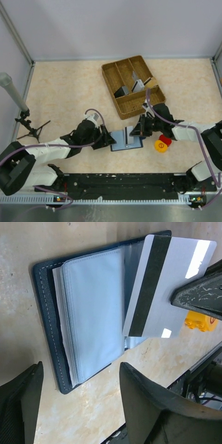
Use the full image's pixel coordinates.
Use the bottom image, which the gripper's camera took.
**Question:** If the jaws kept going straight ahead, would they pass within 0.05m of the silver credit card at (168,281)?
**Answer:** No

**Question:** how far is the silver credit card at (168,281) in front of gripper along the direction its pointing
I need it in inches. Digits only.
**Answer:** 2.4

